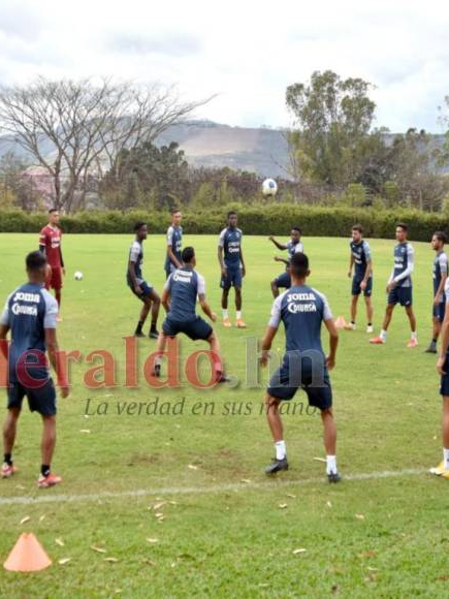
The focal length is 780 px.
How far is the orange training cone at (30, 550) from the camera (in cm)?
534.4
